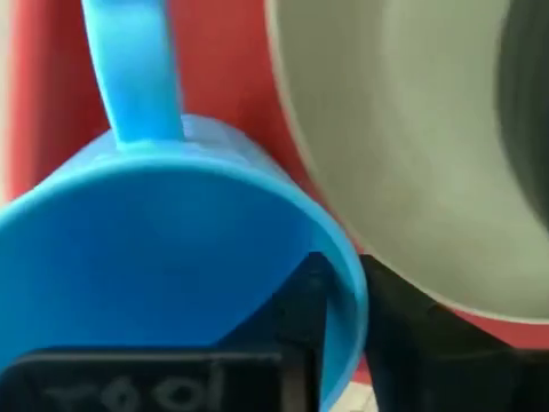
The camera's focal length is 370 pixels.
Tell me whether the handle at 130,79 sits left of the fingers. Yes.
